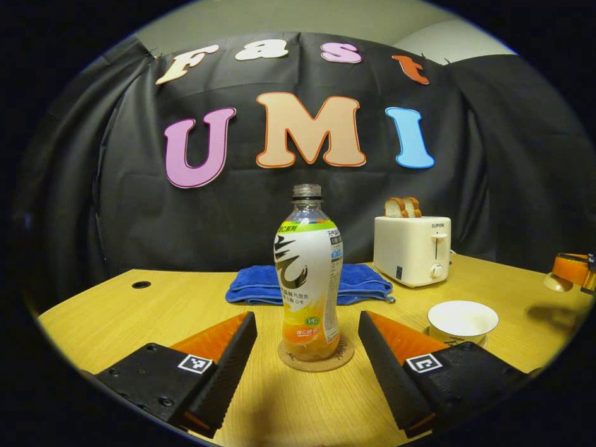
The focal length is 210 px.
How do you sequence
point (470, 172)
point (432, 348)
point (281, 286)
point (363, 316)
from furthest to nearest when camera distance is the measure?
1. point (470, 172)
2. point (281, 286)
3. point (363, 316)
4. point (432, 348)

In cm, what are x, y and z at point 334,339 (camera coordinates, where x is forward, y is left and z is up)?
(17.0, -3.5, -13.2)

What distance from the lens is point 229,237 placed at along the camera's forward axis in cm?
60.6

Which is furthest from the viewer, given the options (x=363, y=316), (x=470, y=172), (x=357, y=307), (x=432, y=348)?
(x=470, y=172)

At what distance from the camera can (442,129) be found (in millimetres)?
590

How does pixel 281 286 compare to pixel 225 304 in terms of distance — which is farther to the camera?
pixel 225 304

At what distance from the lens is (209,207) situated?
0.598 metres

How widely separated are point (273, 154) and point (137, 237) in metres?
0.583

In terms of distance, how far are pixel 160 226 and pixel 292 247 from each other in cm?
63.7

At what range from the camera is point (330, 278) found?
0.158m

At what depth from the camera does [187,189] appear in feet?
1.932

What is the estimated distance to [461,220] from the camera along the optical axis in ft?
1.879

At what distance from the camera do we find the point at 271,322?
0.255 metres

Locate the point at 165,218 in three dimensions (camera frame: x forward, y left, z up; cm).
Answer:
(58.4, 45.2, 2.1)

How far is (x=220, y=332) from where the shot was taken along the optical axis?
0.107 m

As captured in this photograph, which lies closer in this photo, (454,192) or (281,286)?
(281,286)

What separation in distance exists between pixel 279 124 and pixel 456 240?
778mm

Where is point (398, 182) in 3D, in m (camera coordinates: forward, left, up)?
(0.618, -0.343, 0.161)

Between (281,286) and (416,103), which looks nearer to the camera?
(281,286)

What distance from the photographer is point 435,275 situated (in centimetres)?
32.4

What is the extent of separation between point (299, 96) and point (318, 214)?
2.140 feet

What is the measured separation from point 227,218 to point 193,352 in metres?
0.558

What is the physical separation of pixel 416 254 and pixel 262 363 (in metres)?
0.339
